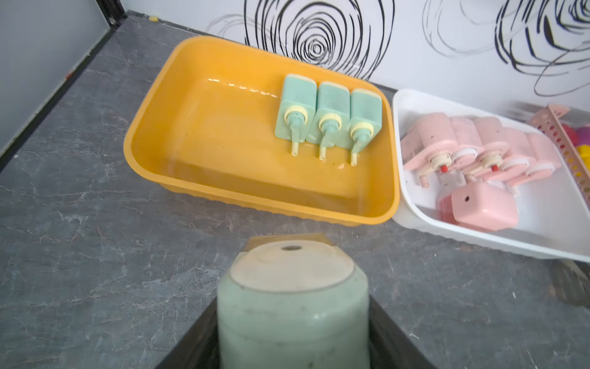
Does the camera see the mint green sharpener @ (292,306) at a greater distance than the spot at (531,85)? no
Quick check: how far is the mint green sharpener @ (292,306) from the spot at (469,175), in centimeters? Around 47.8 cm.
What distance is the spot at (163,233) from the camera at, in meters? Approximately 0.272 m.
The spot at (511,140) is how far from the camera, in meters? 0.367 m.
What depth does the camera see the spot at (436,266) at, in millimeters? Roughly 332 mm.
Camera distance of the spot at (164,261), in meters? Looks like 0.260 m.
